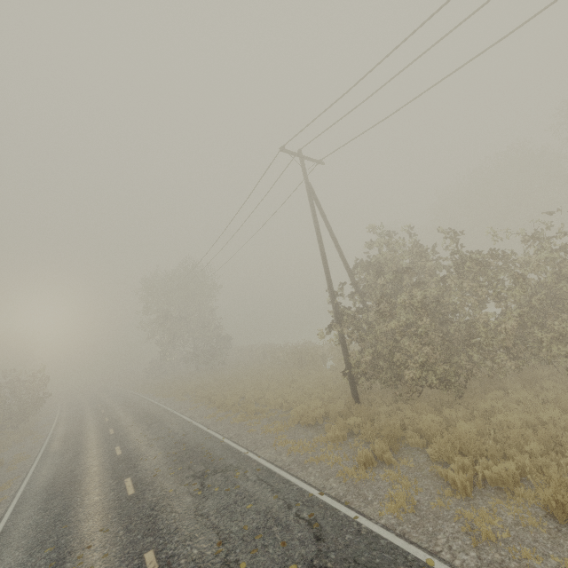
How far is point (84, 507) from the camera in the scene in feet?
29.8

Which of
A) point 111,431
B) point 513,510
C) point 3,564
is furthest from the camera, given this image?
point 111,431

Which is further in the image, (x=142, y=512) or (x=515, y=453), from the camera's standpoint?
(x=142, y=512)

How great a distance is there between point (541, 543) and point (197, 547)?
641cm

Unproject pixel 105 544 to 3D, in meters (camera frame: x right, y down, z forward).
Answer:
(-4.39, 6.39, 6.97)

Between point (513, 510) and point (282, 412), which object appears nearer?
point (513, 510)

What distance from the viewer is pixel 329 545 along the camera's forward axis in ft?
17.7

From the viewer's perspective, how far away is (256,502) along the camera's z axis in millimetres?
7188

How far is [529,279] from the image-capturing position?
10484 mm

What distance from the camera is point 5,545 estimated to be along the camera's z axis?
26.9 feet

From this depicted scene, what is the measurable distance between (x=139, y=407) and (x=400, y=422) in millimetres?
21572

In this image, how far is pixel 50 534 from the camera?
8070 mm

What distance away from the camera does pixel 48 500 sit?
10.4 meters

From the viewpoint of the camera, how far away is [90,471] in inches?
471

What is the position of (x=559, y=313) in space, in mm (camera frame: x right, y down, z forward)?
(8566, 924, 8828)

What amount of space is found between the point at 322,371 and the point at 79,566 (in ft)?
51.5

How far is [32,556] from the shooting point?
7289mm

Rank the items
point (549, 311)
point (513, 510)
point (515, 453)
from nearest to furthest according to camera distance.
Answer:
point (513, 510) < point (515, 453) < point (549, 311)

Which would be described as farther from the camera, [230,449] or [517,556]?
[230,449]

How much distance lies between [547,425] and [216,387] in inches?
836

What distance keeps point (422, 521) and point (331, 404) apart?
7229 mm
